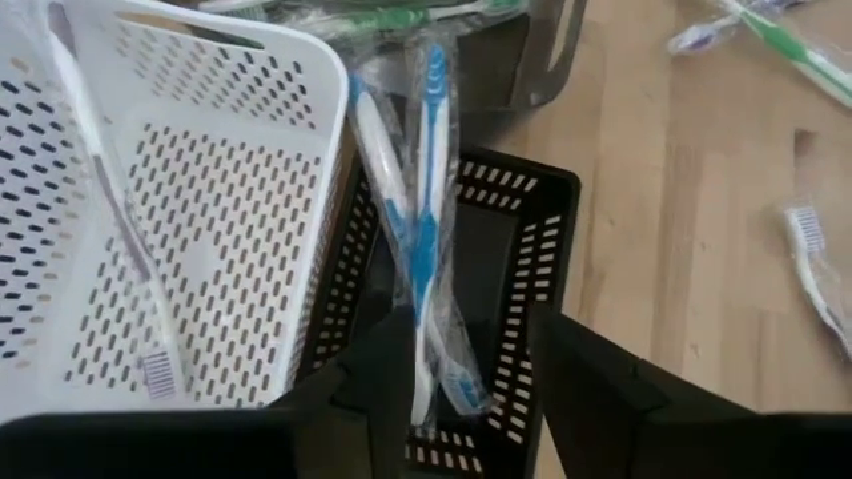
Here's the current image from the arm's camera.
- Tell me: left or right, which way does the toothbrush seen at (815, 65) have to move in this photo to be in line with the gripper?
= left
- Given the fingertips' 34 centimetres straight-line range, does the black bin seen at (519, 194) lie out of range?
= No
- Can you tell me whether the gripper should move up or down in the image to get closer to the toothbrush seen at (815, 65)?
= up
